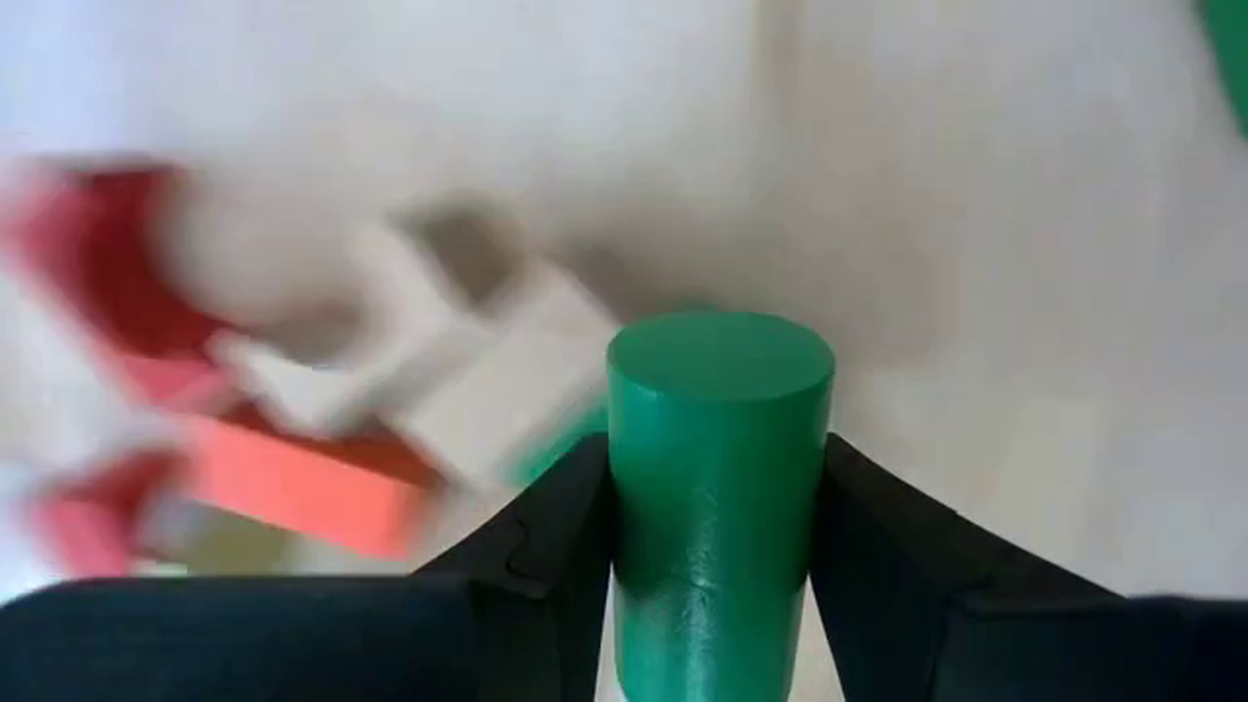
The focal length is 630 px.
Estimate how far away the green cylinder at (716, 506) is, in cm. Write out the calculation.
True size ~ 2.5 cm
Endpoints: (621, 506), (814, 506)
Size in pixels = 814 - 621 = 193 px
Depth = focal length * true size / size in pixels = 630 * 2.5 / 193 = 8.2 cm
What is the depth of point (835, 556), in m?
0.084
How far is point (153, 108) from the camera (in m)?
0.169
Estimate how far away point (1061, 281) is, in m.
0.155
